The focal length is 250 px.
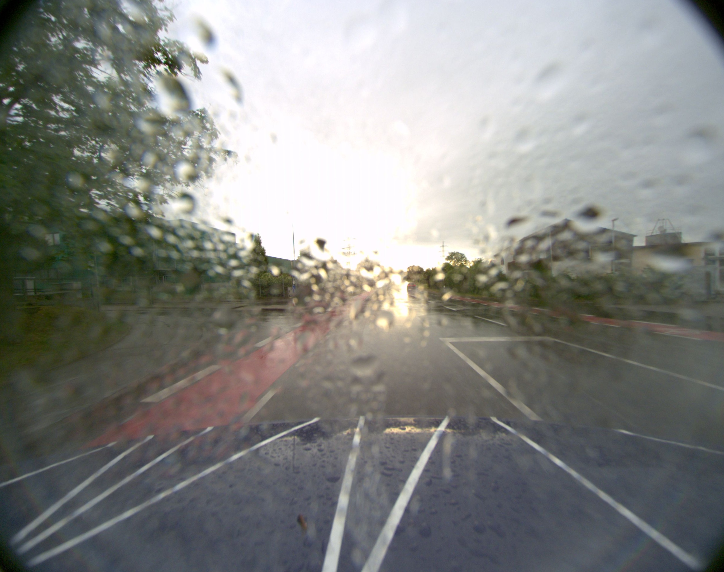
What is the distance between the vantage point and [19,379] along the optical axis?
4.43m

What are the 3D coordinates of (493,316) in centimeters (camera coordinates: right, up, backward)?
(1359, -288, -2656)

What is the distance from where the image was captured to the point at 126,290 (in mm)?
27600

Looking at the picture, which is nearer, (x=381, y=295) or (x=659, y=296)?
(x=659, y=296)

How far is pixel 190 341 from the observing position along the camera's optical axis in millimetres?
7222

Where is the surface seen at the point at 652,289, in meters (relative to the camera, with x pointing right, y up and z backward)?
(20.95, -0.03, -18.43)

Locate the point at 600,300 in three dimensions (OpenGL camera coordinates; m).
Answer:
(18.01, -0.90, -19.30)

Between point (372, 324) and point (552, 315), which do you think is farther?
point (552, 315)

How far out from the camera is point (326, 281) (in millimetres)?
34882

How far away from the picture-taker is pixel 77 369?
16.5 ft

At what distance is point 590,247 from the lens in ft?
91.9

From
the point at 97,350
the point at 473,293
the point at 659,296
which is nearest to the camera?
the point at 97,350

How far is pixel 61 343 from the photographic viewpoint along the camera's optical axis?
654 cm

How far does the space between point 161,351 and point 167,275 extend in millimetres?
33227

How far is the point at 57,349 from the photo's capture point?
241 inches

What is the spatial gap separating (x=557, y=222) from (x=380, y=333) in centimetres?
3252

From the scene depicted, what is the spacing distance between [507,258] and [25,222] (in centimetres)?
4348

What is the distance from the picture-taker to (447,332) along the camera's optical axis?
8.39 metres

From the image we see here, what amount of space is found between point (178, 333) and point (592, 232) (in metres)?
37.6

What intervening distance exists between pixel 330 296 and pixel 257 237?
475 inches

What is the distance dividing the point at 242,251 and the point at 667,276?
44.4 metres

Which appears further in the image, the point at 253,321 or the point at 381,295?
the point at 381,295

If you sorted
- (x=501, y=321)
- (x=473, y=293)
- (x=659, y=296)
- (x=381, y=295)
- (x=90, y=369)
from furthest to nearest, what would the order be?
(x=381, y=295)
(x=473, y=293)
(x=501, y=321)
(x=659, y=296)
(x=90, y=369)
